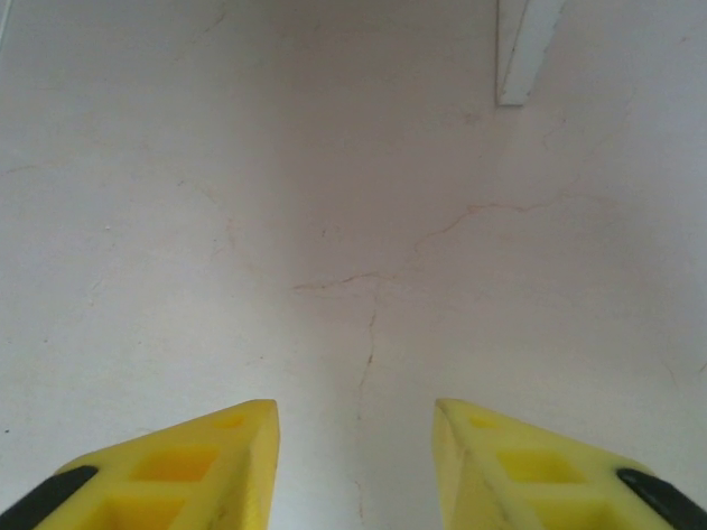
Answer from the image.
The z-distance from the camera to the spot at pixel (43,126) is 23 centimeters.
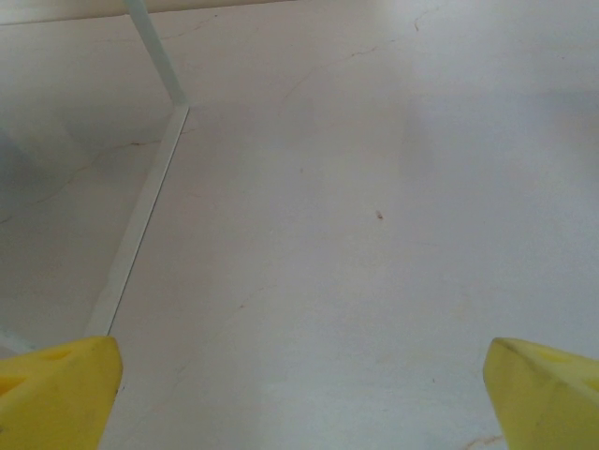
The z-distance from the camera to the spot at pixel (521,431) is 8 centimeters.
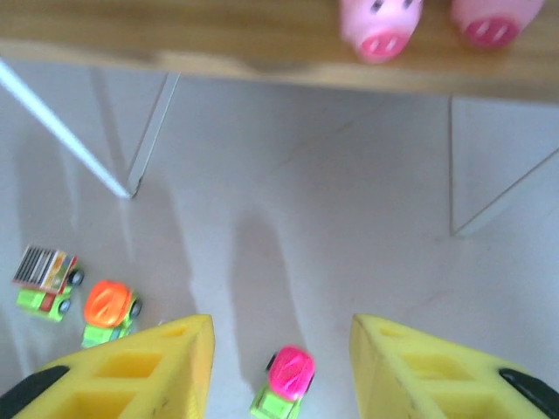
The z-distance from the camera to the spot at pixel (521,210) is 28 centimeters.
